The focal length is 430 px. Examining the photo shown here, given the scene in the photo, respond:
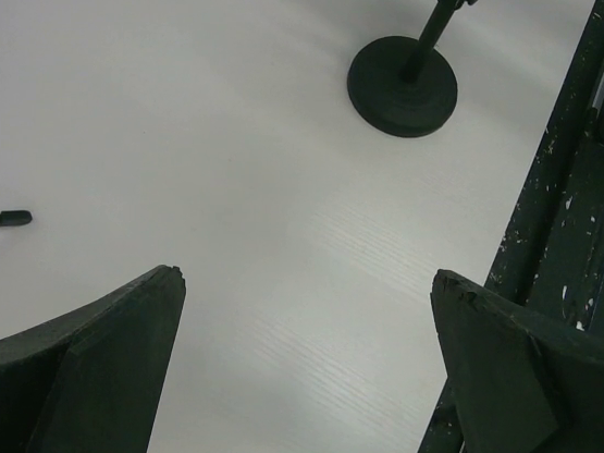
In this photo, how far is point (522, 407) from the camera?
8.5 centimetres

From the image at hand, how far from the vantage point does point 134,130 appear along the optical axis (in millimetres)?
388

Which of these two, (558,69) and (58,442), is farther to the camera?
(558,69)

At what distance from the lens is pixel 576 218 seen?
1.357ft

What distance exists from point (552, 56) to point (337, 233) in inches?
13.59

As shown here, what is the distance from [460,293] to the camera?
0.393 ft

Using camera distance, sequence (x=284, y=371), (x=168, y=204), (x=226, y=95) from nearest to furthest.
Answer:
1. (x=284, y=371)
2. (x=168, y=204)
3. (x=226, y=95)

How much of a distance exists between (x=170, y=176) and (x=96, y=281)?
4.15 inches

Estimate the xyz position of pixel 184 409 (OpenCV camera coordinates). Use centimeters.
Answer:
(-8.8, 13.7, 32.1)

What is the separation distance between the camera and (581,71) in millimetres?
492

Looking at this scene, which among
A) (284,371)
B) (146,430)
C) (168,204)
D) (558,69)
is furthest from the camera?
(558,69)

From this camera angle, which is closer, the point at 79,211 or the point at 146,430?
the point at 146,430

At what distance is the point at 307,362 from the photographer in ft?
1.122

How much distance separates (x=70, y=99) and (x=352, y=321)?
0.320 meters

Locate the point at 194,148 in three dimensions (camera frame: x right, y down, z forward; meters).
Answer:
(-0.097, -0.070, 0.389)

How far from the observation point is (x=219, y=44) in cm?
42.9

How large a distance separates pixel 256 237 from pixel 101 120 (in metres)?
0.177

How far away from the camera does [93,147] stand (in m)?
0.378

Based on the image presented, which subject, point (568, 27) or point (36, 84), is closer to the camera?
point (36, 84)

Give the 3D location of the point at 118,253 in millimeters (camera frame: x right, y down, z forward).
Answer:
(-150, 22, 352)

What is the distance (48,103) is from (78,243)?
0.448 ft

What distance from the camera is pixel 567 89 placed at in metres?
0.479

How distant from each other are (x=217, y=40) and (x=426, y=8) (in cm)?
24.1
